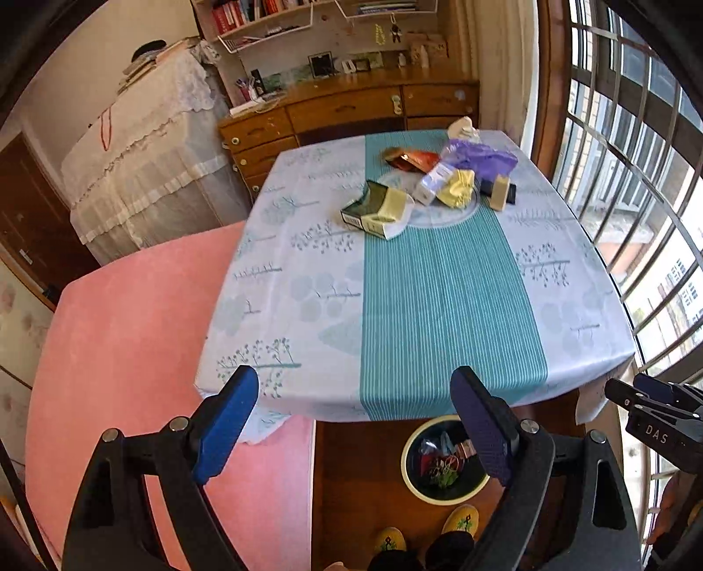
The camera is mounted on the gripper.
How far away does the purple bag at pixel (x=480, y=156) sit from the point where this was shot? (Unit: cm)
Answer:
40.1 centimeters
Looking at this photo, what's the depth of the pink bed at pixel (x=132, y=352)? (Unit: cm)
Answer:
56.2 centimeters
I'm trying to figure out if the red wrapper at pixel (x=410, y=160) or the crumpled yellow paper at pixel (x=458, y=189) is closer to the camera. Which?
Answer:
the crumpled yellow paper
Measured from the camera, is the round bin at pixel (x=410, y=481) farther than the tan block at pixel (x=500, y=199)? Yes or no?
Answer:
yes
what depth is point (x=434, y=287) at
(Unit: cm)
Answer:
34.8 centimeters
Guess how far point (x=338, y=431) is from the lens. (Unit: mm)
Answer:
853 millimeters
